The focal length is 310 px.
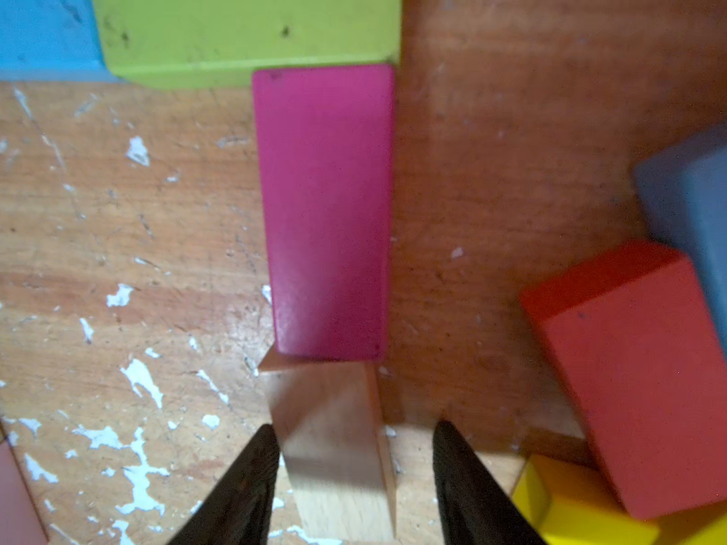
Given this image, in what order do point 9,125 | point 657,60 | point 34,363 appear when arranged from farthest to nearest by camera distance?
point 34,363 > point 9,125 > point 657,60

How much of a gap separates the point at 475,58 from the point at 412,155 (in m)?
0.023

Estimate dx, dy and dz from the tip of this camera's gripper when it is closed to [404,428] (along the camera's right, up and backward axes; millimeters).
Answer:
(14, 2, -4)

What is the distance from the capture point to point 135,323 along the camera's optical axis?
101 mm

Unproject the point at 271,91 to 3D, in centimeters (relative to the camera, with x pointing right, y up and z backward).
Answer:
(-1.9, 3.4, -6.0)

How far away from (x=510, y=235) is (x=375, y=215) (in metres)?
0.037

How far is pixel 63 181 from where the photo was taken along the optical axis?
0.089m

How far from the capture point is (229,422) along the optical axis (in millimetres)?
109

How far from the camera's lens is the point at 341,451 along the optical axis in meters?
0.085

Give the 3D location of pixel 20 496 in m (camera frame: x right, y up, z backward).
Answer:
(-0.151, -0.092, -0.133)

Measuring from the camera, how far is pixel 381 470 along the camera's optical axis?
86 mm

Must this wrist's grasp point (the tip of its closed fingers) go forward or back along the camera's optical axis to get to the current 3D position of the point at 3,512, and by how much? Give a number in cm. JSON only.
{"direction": "forward", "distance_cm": 3.2}

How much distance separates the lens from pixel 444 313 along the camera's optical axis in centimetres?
8.7

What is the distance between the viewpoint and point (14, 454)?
5.12 inches

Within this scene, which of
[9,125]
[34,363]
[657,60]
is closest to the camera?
[657,60]

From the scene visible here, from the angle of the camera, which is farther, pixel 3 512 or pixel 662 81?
pixel 3 512

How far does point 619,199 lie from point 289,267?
7.9cm

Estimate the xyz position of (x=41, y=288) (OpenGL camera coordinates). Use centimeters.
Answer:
(-11.0, -0.5, -10.2)

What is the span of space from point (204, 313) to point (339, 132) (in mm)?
69

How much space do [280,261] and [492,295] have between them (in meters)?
0.056

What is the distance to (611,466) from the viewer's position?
3.05 inches

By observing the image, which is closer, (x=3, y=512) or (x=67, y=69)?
(x=67, y=69)

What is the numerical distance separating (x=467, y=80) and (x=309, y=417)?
0.286 feet

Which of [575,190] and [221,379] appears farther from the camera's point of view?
[221,379]

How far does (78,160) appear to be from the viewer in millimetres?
86

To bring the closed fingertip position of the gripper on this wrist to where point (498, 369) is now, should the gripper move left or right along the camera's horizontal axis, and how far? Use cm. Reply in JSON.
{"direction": "right", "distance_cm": 4.0}

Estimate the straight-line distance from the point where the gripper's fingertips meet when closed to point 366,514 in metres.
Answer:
0.019
